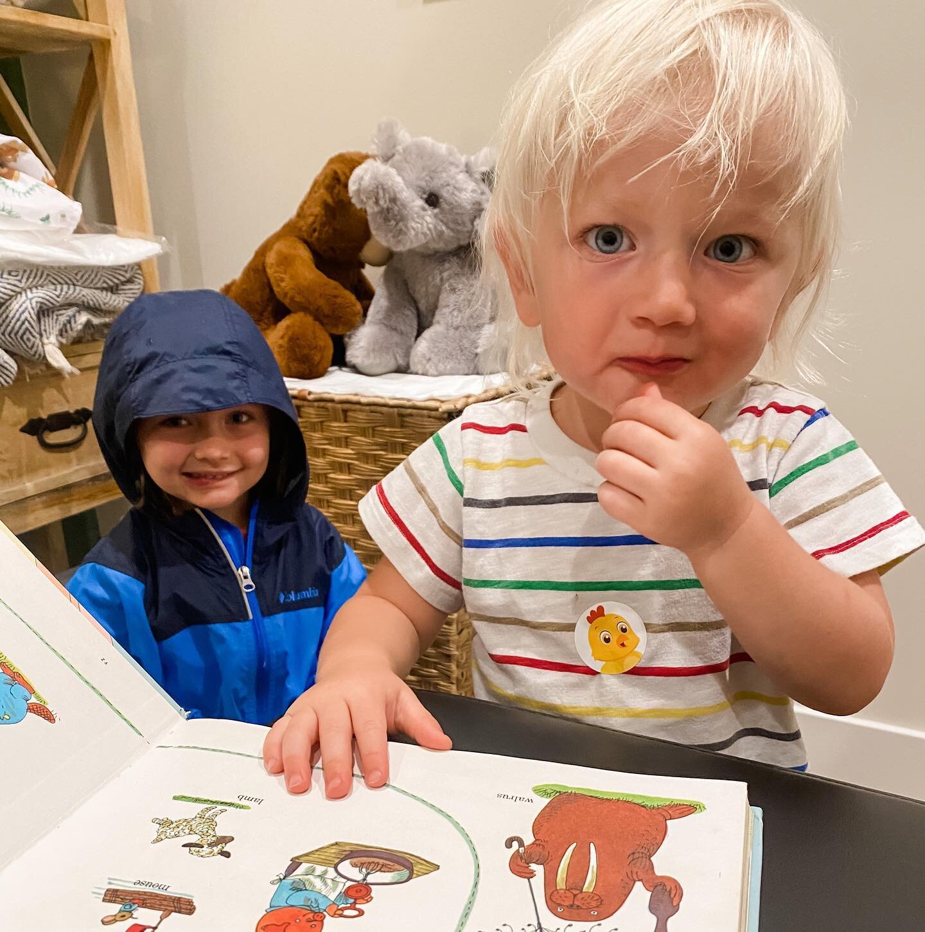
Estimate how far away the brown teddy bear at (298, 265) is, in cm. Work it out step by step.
Edge pixels: (366, 153), (239, 307)
Real size ≈ 30.8 cm
Apparent size = √((366 - 239)² + (307 - 153)²) = 200 px
Focal length ≈ 810 px
Distance = focal length · real size / apparent size = 810 · 30.8 / 200 = 124.7 cm
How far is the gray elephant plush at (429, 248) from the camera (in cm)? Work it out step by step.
Edge pixels: (392, 122), (390, 373)
Real size ≈ 37.4 cm
Apparent size = √((392 - 390)² + (373 - 122)²) = 251 px
Distance = focal length · real size / apparent size = 810 · 37.4 / 251 = 120.7 cm
